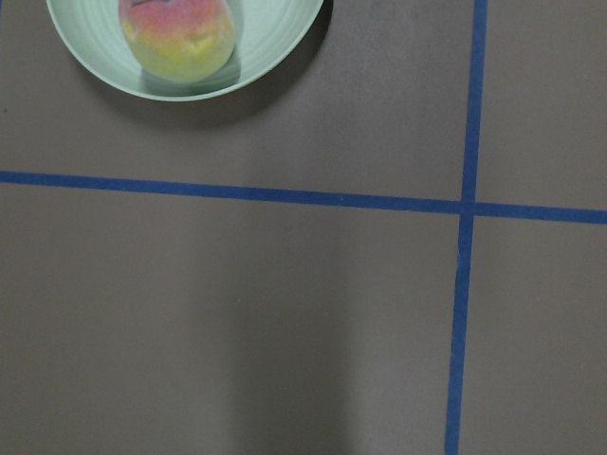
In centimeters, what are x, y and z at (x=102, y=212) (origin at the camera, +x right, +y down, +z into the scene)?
(-16.5, -1.1, 36.0)

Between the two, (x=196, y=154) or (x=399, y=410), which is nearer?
(x=399, y=410)

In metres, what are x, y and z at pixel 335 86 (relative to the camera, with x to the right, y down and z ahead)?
(0.025, -0.109, 0.342)

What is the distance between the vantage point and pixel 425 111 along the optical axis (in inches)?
13.11

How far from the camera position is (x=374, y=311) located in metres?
0.33

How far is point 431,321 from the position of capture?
32.6 centimetres

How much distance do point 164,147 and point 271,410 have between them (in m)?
0.23

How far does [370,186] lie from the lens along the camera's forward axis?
336 mm

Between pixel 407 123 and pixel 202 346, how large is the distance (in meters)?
0.24

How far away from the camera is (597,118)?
0.32 m

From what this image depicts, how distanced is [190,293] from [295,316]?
86mm

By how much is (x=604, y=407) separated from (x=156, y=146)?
15.36 inches

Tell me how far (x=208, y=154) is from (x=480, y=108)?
21.3 centimetres

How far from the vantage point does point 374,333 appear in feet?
1.09

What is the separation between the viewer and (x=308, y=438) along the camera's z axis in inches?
13.13

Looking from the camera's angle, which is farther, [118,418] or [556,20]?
[118,418]

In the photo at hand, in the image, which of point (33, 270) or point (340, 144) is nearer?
point (340, 144)

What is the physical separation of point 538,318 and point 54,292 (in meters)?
0.38

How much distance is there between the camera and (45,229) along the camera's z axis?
36.6 centimetres

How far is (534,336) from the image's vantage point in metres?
0.32

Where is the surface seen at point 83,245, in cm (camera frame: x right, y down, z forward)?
(-18.1, 1.6, 36.1)
